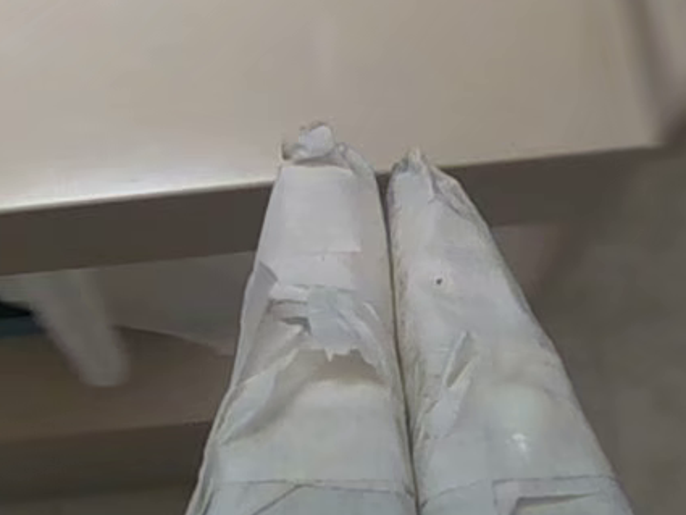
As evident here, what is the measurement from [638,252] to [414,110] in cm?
98.9

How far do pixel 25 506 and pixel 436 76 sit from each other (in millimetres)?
982

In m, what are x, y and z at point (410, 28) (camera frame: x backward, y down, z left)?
(-0.402, -0.087, -0.025)

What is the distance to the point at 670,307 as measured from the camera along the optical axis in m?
1.302

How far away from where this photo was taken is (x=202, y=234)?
1.357ft

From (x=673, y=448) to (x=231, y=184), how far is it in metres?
1.006

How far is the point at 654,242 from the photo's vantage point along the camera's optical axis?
1323 mm

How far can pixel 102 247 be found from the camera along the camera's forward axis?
41.7cm

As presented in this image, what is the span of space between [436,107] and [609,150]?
0.065 m

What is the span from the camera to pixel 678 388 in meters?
1.277

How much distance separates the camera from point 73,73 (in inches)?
15.57

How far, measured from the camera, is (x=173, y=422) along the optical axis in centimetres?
86.0

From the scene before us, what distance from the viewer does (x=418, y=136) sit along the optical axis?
1.273ft

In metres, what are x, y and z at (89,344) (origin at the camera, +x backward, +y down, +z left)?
(-0.759, 0.063, 0.185)

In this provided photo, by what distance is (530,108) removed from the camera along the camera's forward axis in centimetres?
39.3

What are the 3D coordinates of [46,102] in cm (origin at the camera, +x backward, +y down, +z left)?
(-39.1, -5.9, 11.2)

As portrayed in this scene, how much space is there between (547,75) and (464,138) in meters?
0.041
